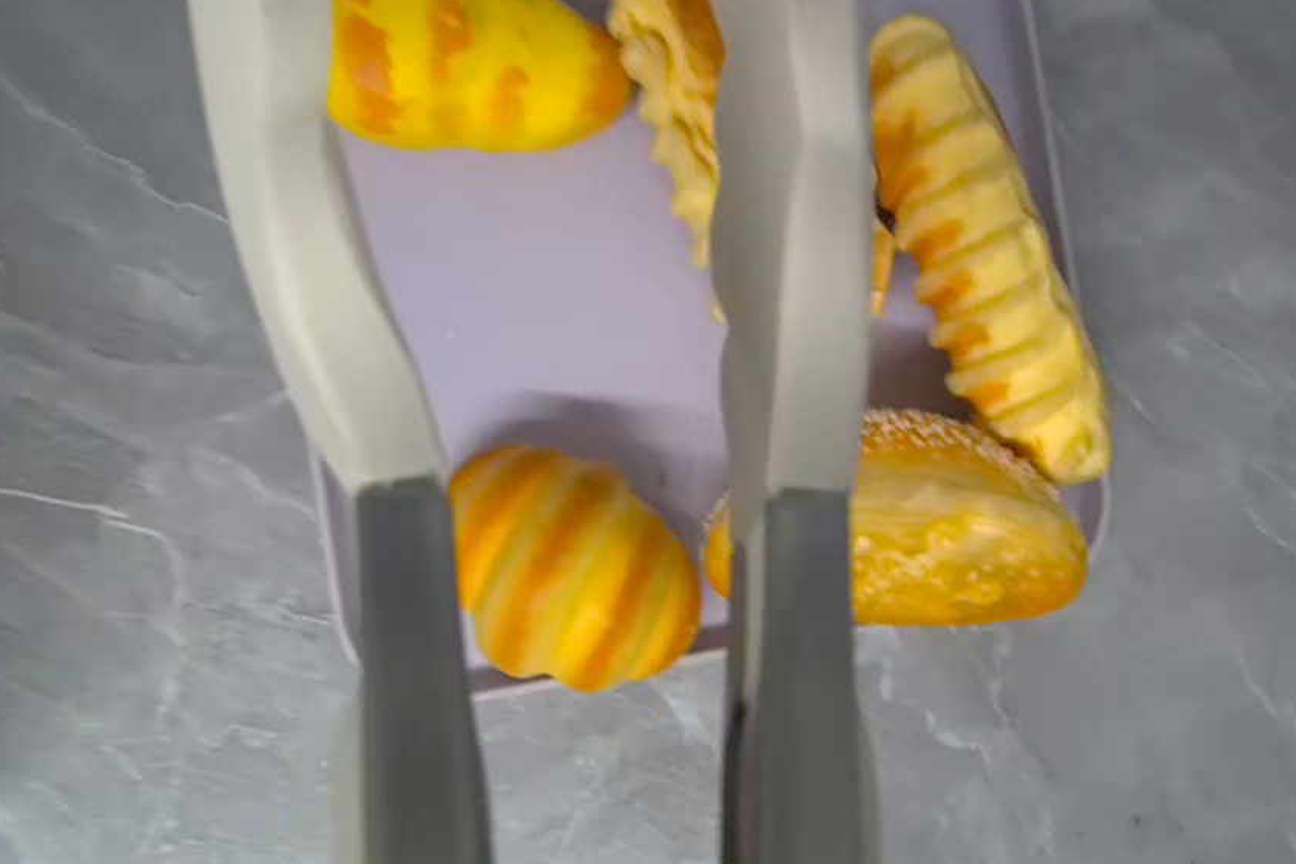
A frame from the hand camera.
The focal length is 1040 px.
Using column numbers that increase to the right, is the column of the round striped bun at (574, 570) the smaller number compared with the long brown loaf at (955, 196)?
Answer:
yes
If you cut out the round striped bun at (574, 570) and the long brown loaf at (955, 196) and pasted them in a row reversing their left-to-right order, which would be leftmost, the round striped bun at (574, 570) or the long brown loaf at (955, 196)?
Answer:
the long brown loaf
